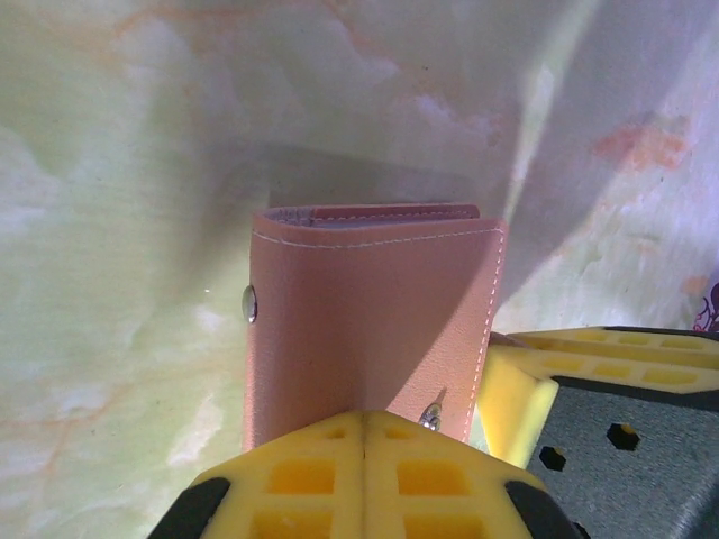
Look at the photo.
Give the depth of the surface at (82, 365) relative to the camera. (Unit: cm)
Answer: 7.0 centimeters
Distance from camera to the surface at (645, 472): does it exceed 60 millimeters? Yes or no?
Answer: Yes
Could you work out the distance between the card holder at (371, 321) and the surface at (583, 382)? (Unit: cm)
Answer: 5.4 centimeters
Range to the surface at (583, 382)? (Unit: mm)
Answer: 102 millimeters
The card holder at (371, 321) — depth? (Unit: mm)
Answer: 88 millimeters
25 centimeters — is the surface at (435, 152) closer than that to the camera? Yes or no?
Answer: Yes
